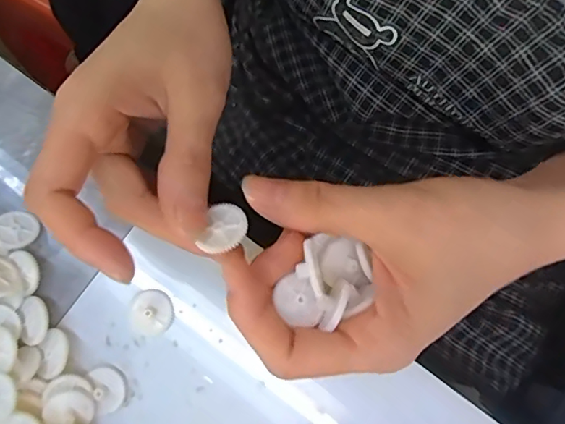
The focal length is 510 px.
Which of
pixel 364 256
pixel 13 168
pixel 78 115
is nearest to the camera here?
pixel 78 115

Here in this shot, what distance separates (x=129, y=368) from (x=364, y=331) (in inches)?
4.73

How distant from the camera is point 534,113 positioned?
0.23 meters

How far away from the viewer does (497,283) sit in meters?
0.21

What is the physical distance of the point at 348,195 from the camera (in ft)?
0.65

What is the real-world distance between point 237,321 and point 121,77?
0.10 metres

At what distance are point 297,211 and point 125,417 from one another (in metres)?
0.13

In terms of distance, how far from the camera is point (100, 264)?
182mm

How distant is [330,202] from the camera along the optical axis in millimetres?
196

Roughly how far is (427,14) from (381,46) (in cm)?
3.3

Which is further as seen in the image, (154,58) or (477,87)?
(477,87)

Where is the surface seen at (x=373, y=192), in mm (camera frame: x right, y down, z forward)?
(34, -8, 197)

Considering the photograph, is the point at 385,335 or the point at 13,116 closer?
the point at 385,335

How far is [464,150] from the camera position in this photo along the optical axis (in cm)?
32.9

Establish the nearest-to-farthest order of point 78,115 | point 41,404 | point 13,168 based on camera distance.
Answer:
point 78,115 < point 41,404 < point 13,168

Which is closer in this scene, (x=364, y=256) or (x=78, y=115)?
(x=78, y=115)

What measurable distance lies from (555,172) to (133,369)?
0.699 ft

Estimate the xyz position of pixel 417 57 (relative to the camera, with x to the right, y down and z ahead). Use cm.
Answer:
(6.6, -7.6, 25.2)

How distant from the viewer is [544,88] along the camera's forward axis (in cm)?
21.4

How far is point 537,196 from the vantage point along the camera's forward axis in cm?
20.4

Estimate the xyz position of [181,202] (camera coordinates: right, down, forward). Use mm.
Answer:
(-39, -4, 196)

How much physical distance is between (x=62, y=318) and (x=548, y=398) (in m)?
0.29

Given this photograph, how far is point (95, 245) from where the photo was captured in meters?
0.18
